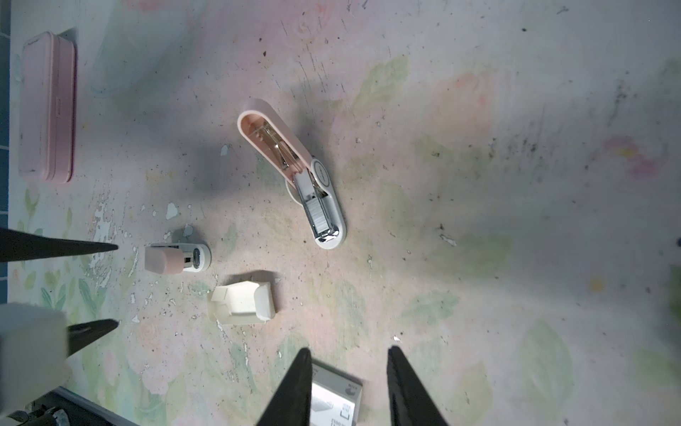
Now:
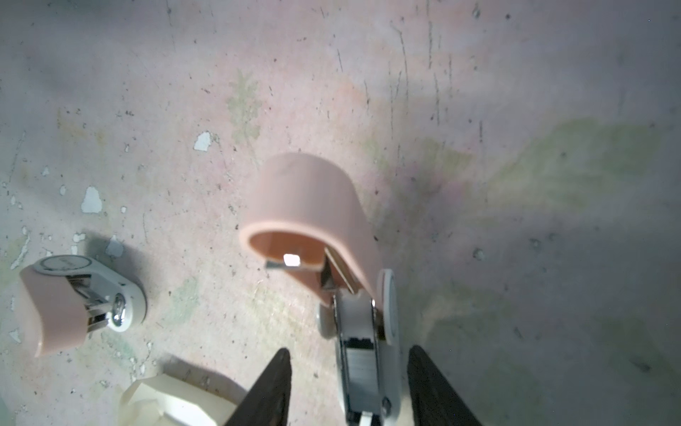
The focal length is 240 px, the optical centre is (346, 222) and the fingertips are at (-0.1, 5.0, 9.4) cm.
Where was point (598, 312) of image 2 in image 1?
[412, 140]
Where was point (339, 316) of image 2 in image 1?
[298, 187]
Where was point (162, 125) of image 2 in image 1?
[202, 152]
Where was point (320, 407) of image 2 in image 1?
[311, 257]
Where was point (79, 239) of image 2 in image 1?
[167, 236]
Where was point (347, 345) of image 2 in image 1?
[306, 201]
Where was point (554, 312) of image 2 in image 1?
[395, 149]
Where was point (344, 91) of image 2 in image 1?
[283, 97]
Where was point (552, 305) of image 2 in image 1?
[393, 147]
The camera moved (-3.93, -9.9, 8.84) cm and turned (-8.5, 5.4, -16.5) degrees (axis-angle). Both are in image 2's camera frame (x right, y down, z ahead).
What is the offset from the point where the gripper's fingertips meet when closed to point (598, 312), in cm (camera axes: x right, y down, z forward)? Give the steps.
Match in image 1: (412, 140)
Lens distortion: small, but non-square pixels can throw off triangulation
Estimated depth ~ 8.5 cm
Right of the camera ~ 9.0 cm
Down from the camera ~ 3.0 cm
Offset = (right, down, depth) - fingertips = (9.0, 3.0, 8.5) - (-0.1, 5.0, 9.4) = (9.1, -2.0, -0.9) cm
Between the fingers? no
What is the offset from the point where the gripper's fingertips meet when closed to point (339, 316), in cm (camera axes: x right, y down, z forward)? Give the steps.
Match in image 1: (298, 187)
Lens distortion: small
Corrected for the turn = (298, 187) rotated by (8.5, -5.4, 16.5) degrees = (290, 132)
Disparity in y = 132 - 316 = -184 px
Pixels from centre = 132 - 222 = -90 px
Depth = (focal length * move down - pixels from centre * move ahead) / disparity = (240 * (-9.9) - (-90) * 8.84) / (-184) = (-2376 - (-795.6)) / (-184) = -1580.4 / (-184) = 8.6 cm
Right of the camera ~ -0.3 cm
Down from the camera ~ 3.1 cm
Offset = (right, down, depth) - fingertips = (-0.3, 3.1, 8.6) - (-0.1, 5.0, 9.4) = (-0.2, -1.9, -0.8) cm
Between the fingers? no
